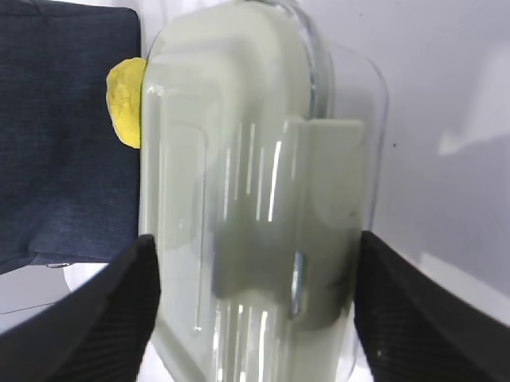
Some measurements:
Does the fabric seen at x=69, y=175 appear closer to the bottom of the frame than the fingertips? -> No.
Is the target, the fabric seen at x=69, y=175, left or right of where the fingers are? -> Left.
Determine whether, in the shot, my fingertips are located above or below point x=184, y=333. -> Above.
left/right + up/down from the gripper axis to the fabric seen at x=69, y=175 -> 13.9 centimetres left, 5.3 centimetres down.
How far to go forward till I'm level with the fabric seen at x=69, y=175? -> Approximately 18.3 centimetres.
